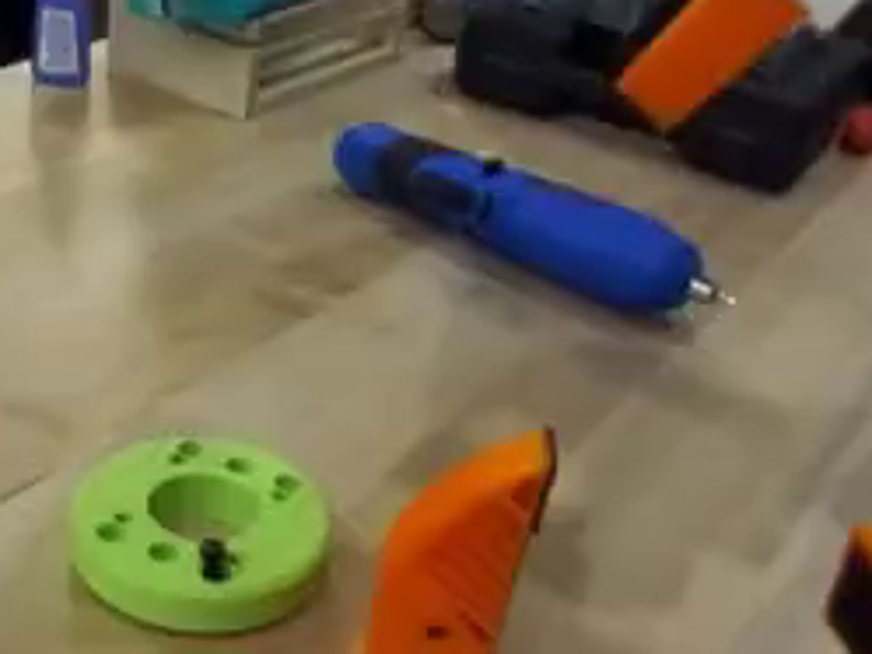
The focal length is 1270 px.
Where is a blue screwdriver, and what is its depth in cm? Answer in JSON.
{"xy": [558, 232], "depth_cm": 61.9}
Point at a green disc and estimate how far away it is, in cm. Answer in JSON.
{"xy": [215, 536], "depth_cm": 44.7}
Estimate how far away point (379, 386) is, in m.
0.547
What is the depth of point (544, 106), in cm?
83.0
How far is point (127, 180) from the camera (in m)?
0.686
